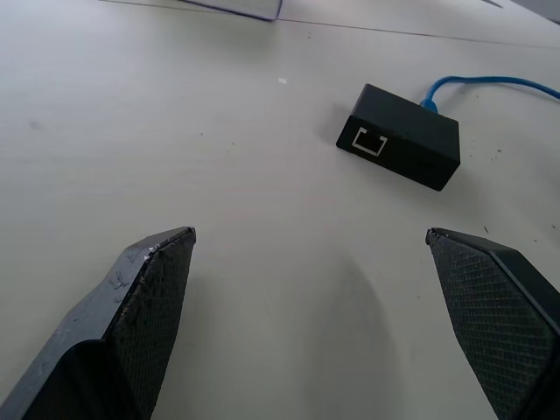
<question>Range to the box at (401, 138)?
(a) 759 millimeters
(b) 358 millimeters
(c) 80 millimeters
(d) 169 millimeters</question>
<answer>d</answer>
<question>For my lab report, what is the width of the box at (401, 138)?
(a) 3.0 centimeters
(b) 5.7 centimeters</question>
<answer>b</answer>
